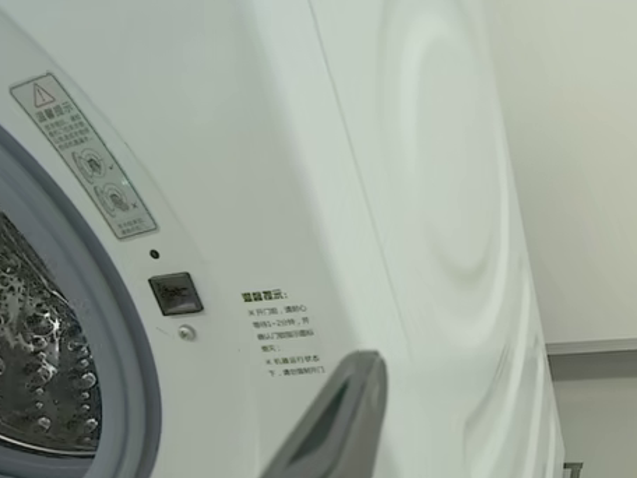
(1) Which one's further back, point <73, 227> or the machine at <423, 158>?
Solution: machine at <423, 158>
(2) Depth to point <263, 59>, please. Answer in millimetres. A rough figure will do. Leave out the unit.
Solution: 286
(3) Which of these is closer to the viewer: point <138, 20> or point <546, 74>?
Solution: point <138, 20>
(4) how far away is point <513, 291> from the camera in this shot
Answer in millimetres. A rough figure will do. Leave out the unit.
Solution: 636
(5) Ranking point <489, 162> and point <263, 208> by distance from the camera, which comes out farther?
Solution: point <489, 162>
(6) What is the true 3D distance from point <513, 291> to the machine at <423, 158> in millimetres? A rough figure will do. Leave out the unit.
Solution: 257
